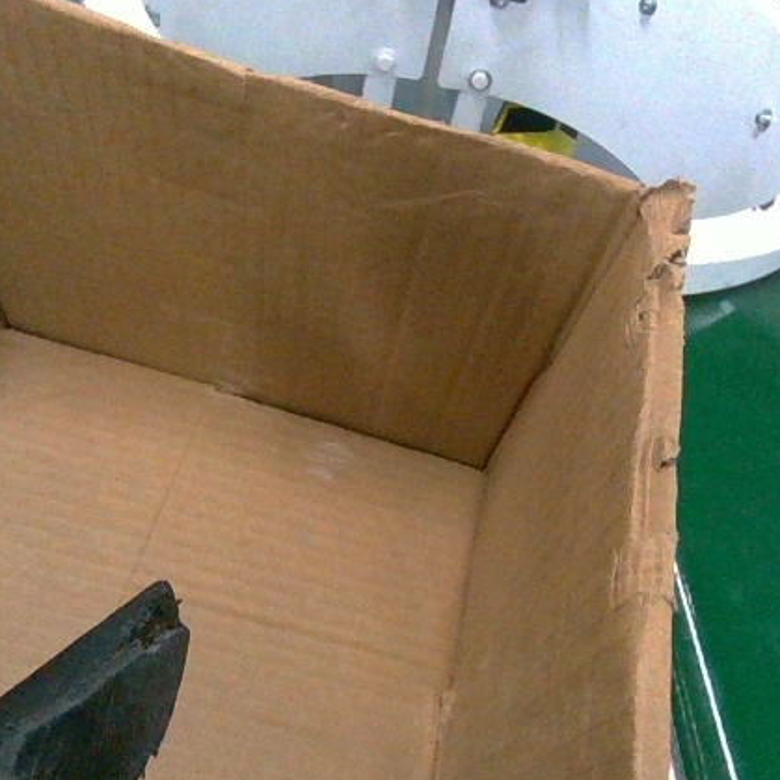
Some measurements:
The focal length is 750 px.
* **forward gripper travel left to the cardboard box (centimeters):** 22.9
* **the cardboard box sideways correction (centimeters):** left: 7.0
